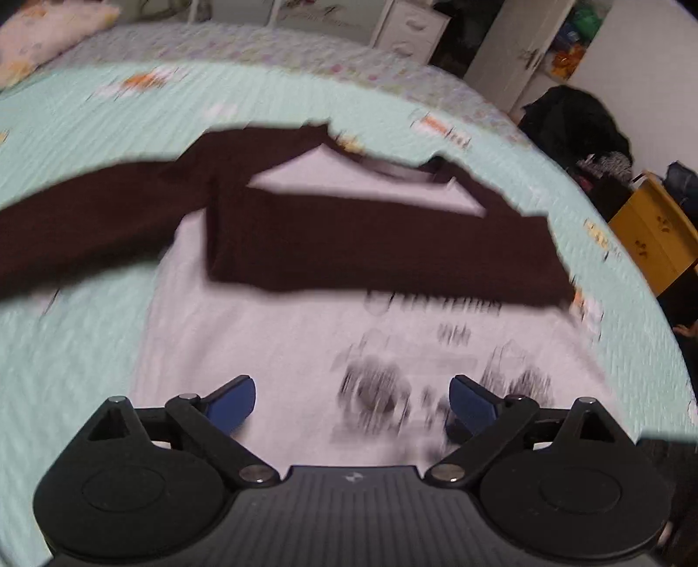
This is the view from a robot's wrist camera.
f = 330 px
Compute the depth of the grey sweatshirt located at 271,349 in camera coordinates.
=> It's roughly 19.1 cm from the lens.
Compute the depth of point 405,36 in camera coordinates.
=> It's roughly 163.8 cm from the lens.
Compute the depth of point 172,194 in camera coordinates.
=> It's roughly 22.8 cm from the lens.
